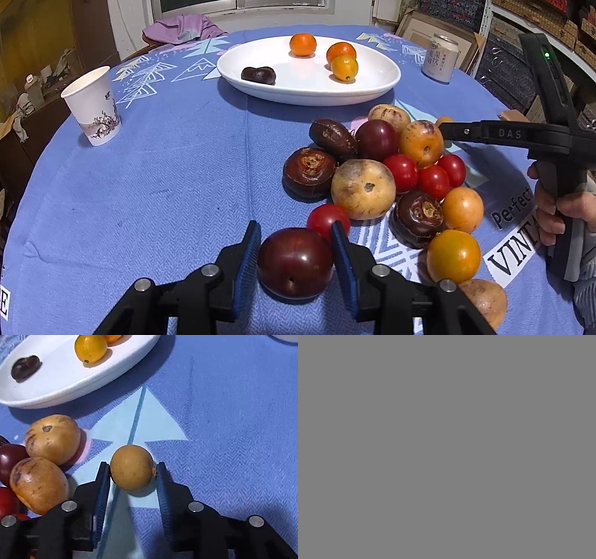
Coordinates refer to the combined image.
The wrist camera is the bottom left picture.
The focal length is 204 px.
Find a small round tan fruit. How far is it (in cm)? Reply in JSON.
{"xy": [131, 469], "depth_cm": 11.3}
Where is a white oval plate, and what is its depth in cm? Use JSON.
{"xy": [53, 399], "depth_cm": 16.9}
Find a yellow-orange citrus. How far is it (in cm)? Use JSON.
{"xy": [90, 347], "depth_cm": 20.9}
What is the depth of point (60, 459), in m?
0.14
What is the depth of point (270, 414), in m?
0.14
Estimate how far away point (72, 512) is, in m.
0.07
